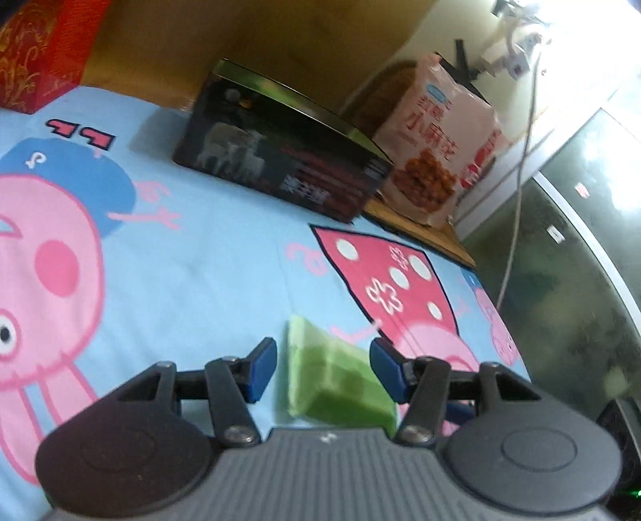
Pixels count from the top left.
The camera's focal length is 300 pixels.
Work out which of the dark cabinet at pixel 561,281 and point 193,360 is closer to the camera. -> point 193,360
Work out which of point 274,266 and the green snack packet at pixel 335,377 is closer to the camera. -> green snack packet at pixel 335,377
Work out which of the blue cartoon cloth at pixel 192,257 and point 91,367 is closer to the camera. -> point 91,367
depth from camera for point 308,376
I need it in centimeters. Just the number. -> 14.0
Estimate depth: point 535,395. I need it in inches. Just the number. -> 2.6
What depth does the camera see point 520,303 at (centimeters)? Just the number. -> 53.7
